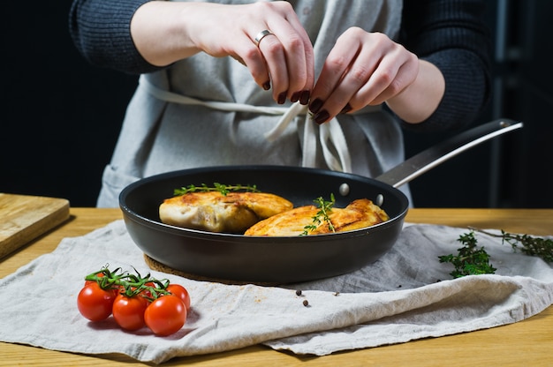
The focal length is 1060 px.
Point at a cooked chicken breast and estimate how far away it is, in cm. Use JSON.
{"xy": [306, 216], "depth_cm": 105.7}
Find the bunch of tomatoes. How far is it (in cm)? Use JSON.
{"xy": [134, 301], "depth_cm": 90.9}
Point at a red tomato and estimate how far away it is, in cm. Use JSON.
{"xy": [165, 315], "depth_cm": 89.0}
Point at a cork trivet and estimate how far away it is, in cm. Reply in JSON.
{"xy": [197, 277], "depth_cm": 102.7}
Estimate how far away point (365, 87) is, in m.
1.078
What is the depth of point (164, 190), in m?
1.183
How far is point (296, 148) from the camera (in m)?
1.393
